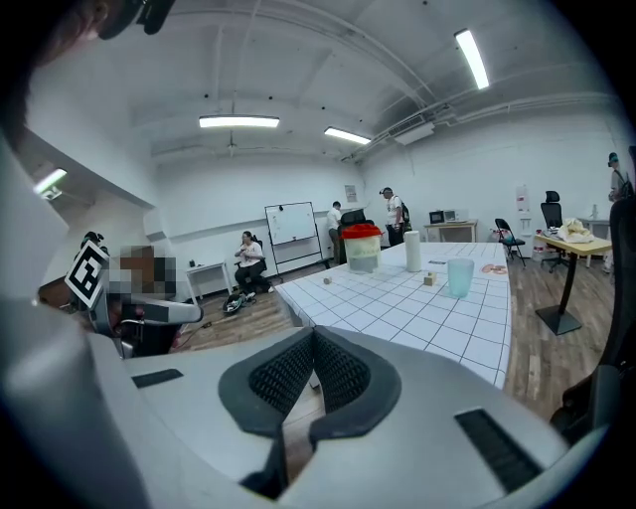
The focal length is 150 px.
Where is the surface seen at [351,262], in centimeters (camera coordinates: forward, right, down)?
(73.7, 17.5, 5.5)

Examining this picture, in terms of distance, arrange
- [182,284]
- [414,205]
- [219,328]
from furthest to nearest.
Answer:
[414,205], [182,284], [219,328]

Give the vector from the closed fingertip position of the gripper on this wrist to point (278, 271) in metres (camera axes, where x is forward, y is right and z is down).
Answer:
(3.492, -0.908, 0.437)

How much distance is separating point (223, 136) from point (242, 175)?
98.4cm

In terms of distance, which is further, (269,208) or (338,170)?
(338,170)

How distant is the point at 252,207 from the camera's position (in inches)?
129.21

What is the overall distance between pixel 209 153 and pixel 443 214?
525.1 centimetres

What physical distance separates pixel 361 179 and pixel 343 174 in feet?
2.642

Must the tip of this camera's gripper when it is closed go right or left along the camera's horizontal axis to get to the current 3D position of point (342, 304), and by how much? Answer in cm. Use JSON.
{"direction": "right", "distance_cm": 9.1}

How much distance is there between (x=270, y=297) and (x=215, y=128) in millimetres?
3456

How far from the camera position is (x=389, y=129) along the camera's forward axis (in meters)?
2.709

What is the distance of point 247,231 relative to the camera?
3.036 meters

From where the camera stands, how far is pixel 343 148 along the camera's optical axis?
157.53 inches

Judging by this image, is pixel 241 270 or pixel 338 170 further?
pixel 338 170

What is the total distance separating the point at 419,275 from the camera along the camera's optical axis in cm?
53.9

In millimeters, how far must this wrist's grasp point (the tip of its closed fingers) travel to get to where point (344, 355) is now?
44

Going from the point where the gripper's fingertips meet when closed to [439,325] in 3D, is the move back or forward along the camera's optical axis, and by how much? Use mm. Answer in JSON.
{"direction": "forward", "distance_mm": 154}

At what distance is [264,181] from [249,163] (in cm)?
59.2

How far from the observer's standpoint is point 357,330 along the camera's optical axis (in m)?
0.324

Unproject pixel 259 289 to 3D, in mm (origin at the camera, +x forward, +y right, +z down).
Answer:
(2943, -1159, 781)

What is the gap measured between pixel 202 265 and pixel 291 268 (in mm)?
2044

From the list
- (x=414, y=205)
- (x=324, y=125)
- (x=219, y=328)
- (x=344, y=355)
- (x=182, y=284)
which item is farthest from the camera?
(x=414, y=205)

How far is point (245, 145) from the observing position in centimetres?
283.2

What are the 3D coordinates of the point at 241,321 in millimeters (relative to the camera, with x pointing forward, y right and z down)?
(1838, -1018, 958)

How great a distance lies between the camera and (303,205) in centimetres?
373.7

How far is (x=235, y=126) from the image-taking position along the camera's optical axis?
89.50 inches

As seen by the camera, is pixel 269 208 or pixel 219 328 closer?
pixel 219 328
